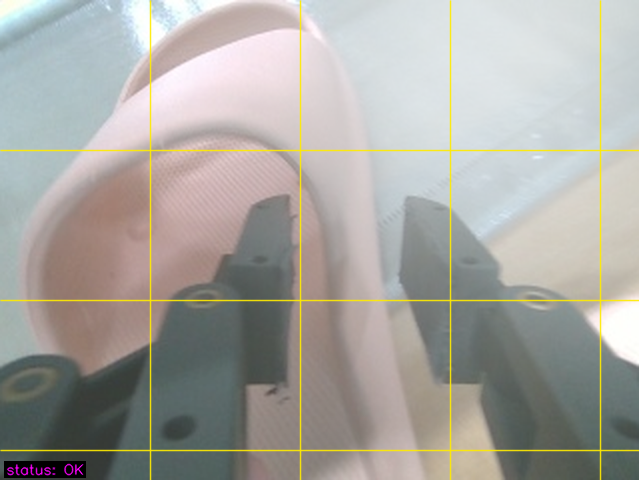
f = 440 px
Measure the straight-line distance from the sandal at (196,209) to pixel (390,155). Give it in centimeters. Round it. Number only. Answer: 8
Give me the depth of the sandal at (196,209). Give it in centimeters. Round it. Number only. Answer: 17
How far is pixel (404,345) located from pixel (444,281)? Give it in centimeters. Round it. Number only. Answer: 8
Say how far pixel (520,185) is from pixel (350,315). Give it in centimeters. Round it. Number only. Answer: 9
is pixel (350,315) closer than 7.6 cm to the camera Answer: Nope.
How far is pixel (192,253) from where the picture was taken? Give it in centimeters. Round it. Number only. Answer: 17
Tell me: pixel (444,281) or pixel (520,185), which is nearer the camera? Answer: pixel (444,281)
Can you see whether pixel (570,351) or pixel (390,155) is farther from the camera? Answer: pixel (390,155)
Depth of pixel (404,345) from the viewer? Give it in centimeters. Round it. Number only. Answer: 15
